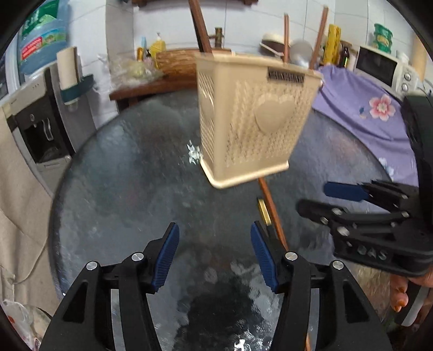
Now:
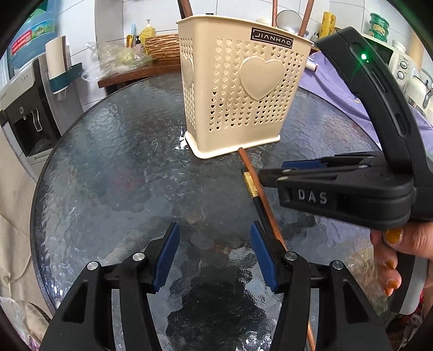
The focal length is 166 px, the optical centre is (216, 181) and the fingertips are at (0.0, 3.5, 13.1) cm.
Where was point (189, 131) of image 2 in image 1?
[205, 160]
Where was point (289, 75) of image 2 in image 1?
[299, 108]
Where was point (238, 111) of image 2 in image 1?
[252, 144]
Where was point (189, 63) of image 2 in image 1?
[209, 101]
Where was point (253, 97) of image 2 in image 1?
[265, 131]
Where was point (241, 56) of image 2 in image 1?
[256, 95]
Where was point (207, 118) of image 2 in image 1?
[223, 152]
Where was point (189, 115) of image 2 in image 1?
[206, 147]
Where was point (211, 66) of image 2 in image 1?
[229, 107]
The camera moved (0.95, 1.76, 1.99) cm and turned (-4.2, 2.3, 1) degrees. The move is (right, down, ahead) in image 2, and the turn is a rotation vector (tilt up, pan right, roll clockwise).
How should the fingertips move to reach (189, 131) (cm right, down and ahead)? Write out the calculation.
In image 1: (205, 160)
Lens distortion: too large to triangulate
Estimated depth ≈ 20.6 cm
Right of the camera ≈ -3.4 cm
Down from the camera ≈ -6.6 cm
From the fingertips = (right, down, depth) - fingertips = (-3.4, -6.6, 20.6) - (0.0, 3.5, 13.1) = (-3.4, -10.1, 7.5) cm
Is that point where the fingertips would close? no
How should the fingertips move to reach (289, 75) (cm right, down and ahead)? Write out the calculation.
In image 1: (299, 108)
Lens distortion: too large to triangulate
Estimated depth ≈ 14.3 cm
Right of the camera ≈ 8.1 cm
Down from the camera ≈ -11.8 cm
From the fingertips = (right, down, depth) - fingertips = (8.1, -11.8, 14.3) - (0.0, 3.5, 13.1) = (8.1, -15.3, 1.2) cm
Is that point where the fingertips would close? no
